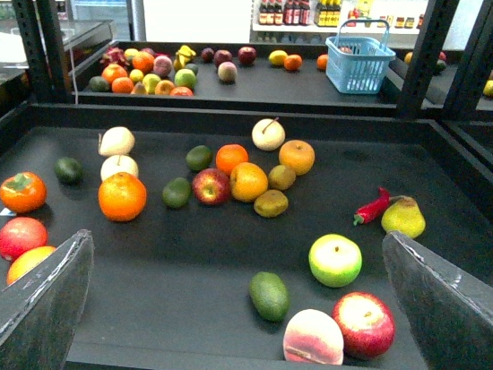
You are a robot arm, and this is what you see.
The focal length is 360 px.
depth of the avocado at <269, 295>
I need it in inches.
roughly 20.8 inches

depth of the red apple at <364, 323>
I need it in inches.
roughly 18.4 inches

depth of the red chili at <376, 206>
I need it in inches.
roughly 29.2 inches

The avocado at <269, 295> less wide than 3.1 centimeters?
no

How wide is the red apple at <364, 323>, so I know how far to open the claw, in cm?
roughly 7.5 centimeters

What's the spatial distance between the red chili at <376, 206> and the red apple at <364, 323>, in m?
roughly 0.334 meters

